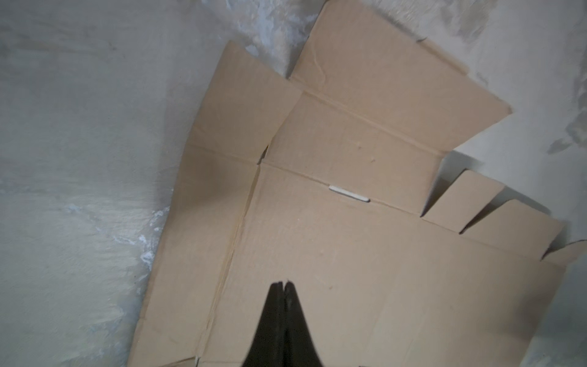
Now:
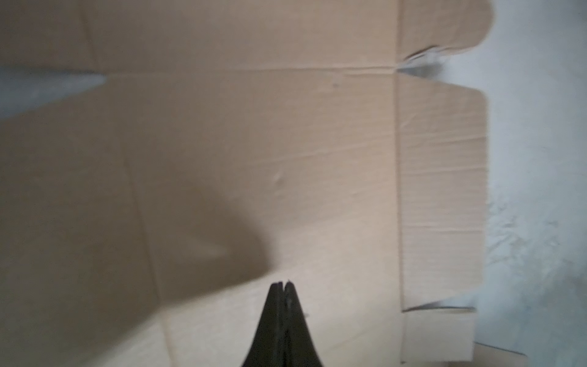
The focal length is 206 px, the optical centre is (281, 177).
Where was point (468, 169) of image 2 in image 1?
out of view
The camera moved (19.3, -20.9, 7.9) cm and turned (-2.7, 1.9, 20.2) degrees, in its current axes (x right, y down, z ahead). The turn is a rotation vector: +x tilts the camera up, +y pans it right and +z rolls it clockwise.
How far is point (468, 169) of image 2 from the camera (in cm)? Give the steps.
In image 1: out of view, so can't triangulate
Estimated depth ~ 14.0 cm
